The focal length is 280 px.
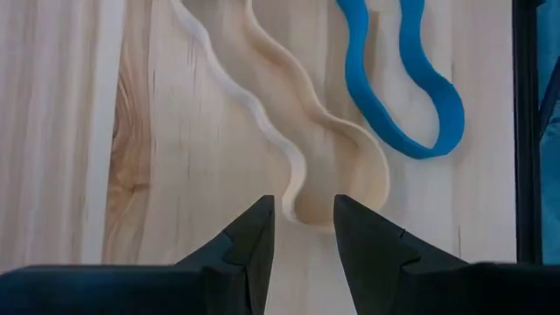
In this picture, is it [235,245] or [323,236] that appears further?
[323,236]

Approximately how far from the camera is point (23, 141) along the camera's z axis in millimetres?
106

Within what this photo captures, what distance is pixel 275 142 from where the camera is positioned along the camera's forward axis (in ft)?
0.437

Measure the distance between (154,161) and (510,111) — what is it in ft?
0.685

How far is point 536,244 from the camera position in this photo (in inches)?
6.99

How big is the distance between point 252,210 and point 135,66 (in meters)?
0.081

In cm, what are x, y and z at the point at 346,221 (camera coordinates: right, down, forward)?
(2.1, 2.0, 9.0)

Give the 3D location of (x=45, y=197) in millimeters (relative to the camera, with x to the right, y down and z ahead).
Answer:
(-90, 14, 107)

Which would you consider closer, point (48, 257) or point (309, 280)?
point (48, 257)

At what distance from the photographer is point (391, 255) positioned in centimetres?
6.4

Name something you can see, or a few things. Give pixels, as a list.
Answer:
- tan rubber band [297,161]
- blue rubber band [394,83]

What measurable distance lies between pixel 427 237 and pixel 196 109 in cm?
13.8

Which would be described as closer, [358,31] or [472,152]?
[358,31]

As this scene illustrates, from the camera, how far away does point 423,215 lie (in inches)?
6.12

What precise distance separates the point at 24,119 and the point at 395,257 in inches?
5.33

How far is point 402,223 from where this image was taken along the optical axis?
0.151m

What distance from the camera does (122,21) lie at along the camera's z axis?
0.117 m

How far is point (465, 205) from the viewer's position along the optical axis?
0.164 m
